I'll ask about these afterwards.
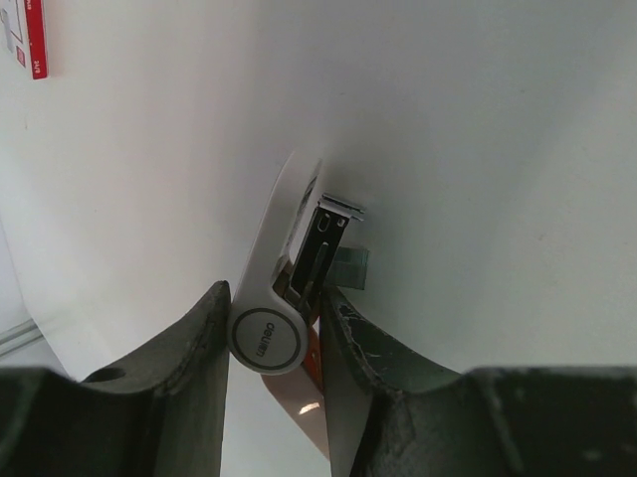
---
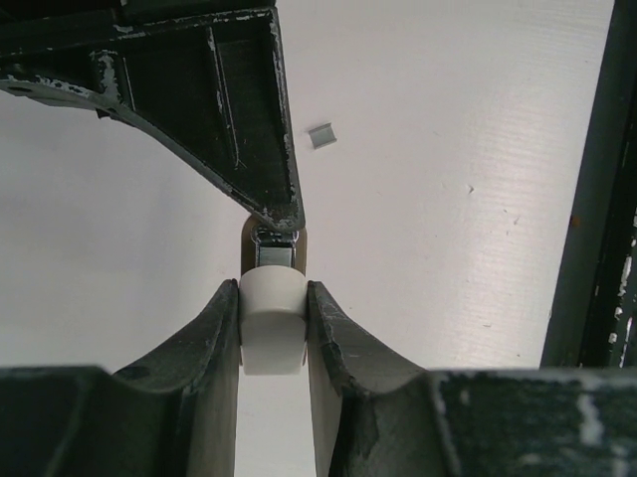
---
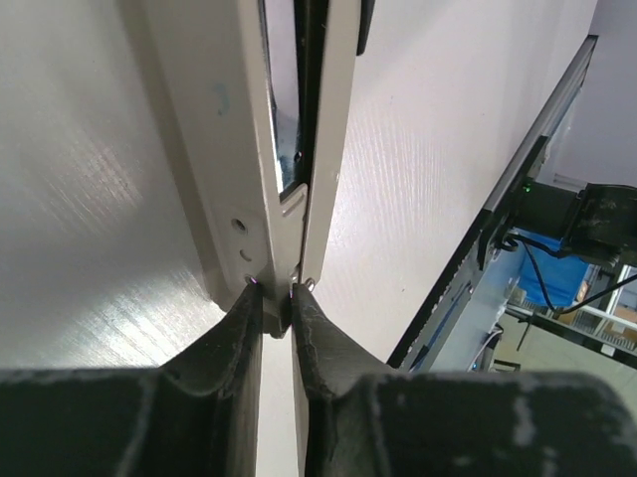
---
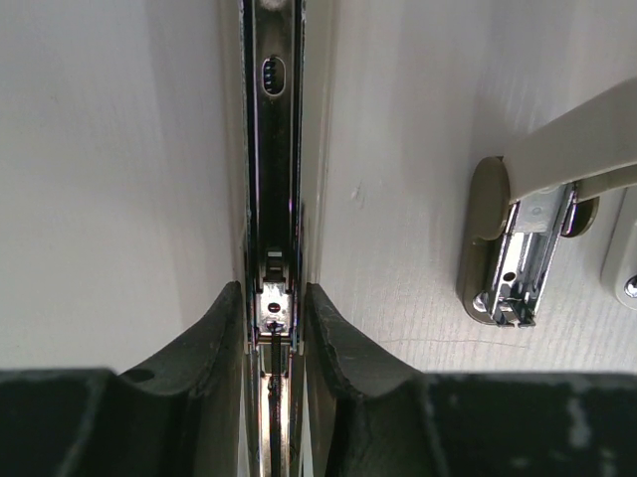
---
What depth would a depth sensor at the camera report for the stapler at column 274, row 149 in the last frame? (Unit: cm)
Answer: 11.9 centimeters
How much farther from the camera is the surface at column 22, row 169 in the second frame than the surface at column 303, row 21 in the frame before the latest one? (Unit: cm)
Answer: 20.0 centimeters
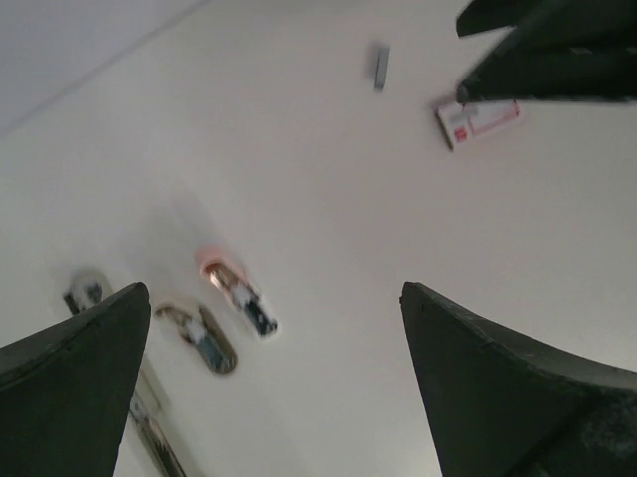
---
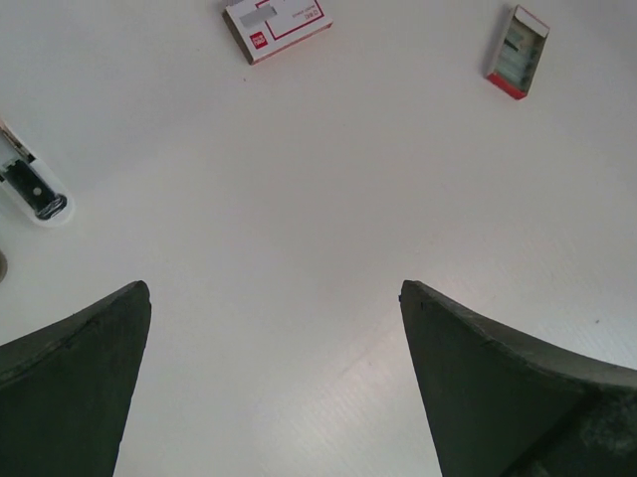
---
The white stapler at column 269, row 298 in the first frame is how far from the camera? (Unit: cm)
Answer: 12.5 centimeters
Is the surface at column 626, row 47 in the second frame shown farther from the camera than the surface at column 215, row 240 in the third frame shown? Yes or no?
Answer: yes
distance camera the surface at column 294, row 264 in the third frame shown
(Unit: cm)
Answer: 14.2 centimeters
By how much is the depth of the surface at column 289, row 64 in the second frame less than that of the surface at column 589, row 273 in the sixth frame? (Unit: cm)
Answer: 8.9 centimeters
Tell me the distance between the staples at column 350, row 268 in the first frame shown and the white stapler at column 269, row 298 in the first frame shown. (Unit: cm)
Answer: 2.8 centimeters
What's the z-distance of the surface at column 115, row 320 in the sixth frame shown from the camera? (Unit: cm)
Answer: 11.3 centimeters
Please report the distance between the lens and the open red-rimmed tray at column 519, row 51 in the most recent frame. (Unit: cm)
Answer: 37.7 centimeters
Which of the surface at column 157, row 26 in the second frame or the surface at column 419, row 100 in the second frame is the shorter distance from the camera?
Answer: the surface at column 157, row 26 in the second frame
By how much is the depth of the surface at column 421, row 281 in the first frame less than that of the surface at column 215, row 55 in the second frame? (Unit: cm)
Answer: 2.1 centimeters
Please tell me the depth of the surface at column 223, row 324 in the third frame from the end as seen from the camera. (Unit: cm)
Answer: 10.0 centimeters
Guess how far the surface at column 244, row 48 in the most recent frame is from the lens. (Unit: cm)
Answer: 29.0 centimeters
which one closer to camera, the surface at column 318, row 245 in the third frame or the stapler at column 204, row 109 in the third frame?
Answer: the stapler at column 204, row 109 in the third frame
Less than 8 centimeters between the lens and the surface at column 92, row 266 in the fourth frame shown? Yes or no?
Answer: no
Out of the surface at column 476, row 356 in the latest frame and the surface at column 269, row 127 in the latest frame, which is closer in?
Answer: the surface at column 476, row 356 in the latest frame
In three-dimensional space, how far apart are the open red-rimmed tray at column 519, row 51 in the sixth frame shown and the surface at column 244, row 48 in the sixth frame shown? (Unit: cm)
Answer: 23.8 centimeters
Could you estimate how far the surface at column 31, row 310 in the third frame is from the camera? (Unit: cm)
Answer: 10.1 centimeters
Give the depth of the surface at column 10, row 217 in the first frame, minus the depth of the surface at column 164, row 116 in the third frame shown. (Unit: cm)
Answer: 38.3 centimeters
